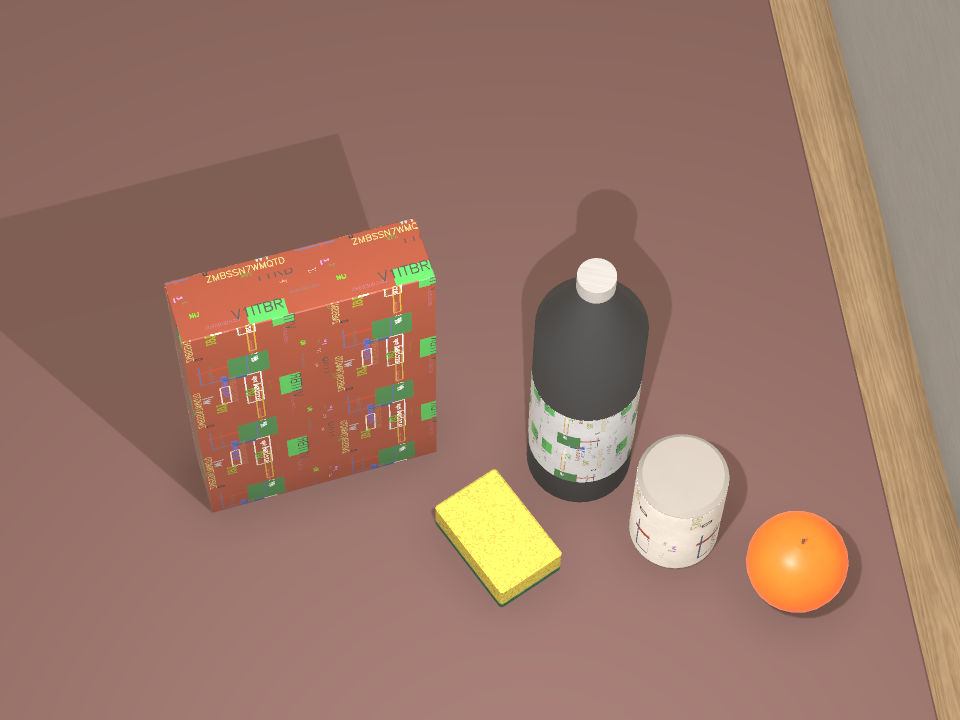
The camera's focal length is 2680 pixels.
Input: i need the depth for the bottle at pixel (585, 384)
Use m. Round it.
Output: Around 2.1 m
Input: Is the camera more than 4 m away from the can at pixel (678, 500)? Answer yes or no.
Output: No
Input: Please report the distance between the lens and the sponge at pixel (498, 537). Use m. Round it.
Output: Around 2.2 m
Input: Of the spot at (174, 326) and the spot at (300, 235), which lies nearer to the camera?
Output: The spot at (174, 326)
